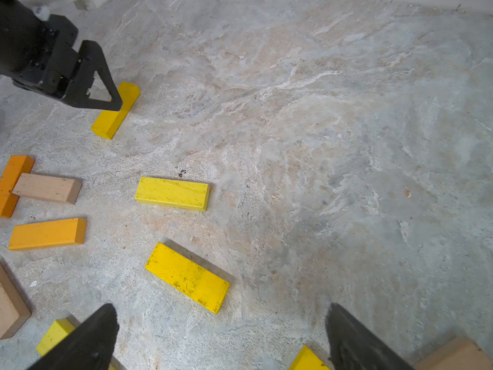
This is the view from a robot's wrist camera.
Input: Quick one: lateral offset from the jaws to the yellow block at column 183, row 194? No need to be exact. Reply in plain English.
Output: 44 mm left.
Input: how far ahead of the gripper tips is the yellow block at column 183, row 194 along its axis
No need to be exact. Reply in plain English.
Output: Around 169 mm forward.
Input: How far should the end effector advance along its axis to be level with the orange block at column 2, row 204? No need to be exact. Reply in plain English.
Output: That'd be 195 mm.
Input: how far sideways is the orange block at column 2, row 204 from the tool tip
No need to be exact. Reply in plain English.
Output: It's 305 mm left.
